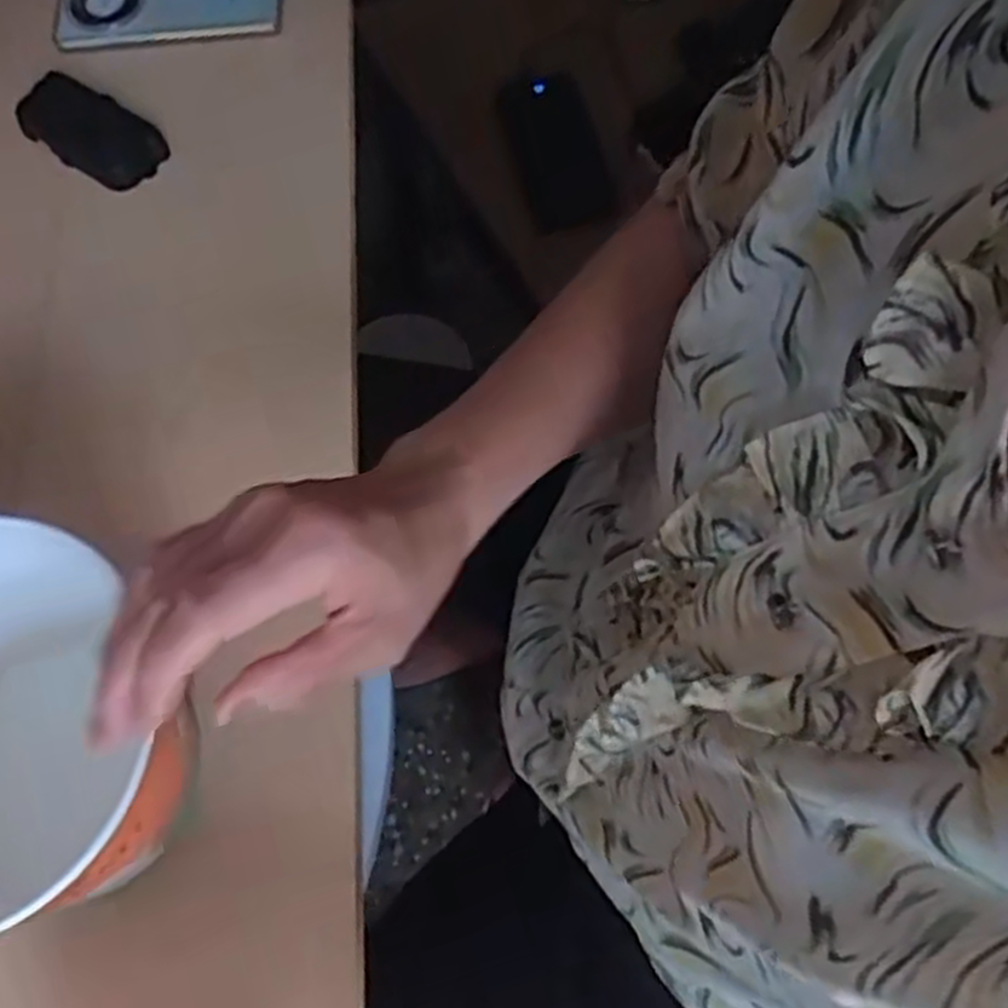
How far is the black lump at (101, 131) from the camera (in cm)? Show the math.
Edge pixels: (27, 92), (155, 176)
Physical size ≈ 10.3 cm
Size in the image = √((155 - 27)² + (176 - 92)²) = 153 px
Focal length ≈ 950 px
Distance = focal length × physical size / size in the image = 950 × 10.3 / 153 = 64.0 cm
